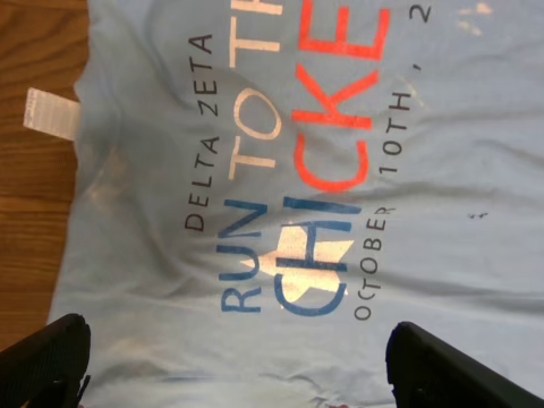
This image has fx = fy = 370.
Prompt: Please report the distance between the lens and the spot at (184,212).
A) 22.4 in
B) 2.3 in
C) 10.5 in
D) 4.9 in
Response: C

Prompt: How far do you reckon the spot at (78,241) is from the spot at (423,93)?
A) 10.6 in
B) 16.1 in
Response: A

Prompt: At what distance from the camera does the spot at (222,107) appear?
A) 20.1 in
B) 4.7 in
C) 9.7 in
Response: C

